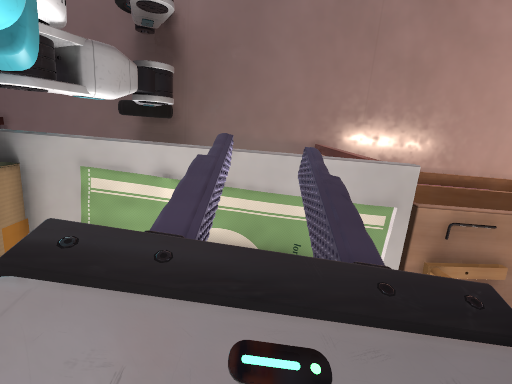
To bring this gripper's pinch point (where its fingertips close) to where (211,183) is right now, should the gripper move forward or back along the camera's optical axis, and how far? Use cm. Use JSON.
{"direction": "back", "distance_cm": 7.4}

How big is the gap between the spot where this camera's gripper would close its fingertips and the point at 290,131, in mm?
1119

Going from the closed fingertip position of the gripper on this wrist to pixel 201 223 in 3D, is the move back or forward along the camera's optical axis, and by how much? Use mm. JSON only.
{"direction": "back", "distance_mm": 101}

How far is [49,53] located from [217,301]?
0.70m

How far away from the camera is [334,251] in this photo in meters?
0.11

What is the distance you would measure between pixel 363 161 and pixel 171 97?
0.60m

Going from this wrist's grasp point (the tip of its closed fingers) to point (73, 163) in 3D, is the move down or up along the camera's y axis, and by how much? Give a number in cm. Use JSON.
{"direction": "up", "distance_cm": 2.8}

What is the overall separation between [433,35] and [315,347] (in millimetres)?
1529

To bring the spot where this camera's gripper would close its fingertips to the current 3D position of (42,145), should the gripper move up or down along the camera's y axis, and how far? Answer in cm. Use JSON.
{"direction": "up", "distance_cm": 6.0}

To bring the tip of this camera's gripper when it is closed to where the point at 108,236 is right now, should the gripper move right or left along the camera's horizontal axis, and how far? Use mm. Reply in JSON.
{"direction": "left", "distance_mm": 47}

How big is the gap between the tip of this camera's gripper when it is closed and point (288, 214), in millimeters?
365

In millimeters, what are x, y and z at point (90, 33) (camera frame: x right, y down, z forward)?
(-696, -667, 1191)

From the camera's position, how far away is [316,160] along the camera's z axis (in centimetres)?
17.9

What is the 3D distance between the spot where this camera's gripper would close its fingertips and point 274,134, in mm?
1112

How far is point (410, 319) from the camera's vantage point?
0.07 meters

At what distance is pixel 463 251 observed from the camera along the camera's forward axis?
58.1 centimetres

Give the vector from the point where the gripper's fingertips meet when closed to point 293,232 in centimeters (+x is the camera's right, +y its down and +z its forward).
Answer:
(6.8, 10.8, 36.2)

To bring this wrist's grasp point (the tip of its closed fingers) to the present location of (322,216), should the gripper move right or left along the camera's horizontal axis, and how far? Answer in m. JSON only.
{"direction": "right", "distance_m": 0.023}

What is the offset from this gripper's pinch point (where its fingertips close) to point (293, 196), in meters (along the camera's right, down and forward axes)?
(0.065, 0.035, 0.345)

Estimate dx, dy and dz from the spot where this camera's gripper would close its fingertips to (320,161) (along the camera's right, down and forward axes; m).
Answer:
(0.033, 0.007, -0.027)
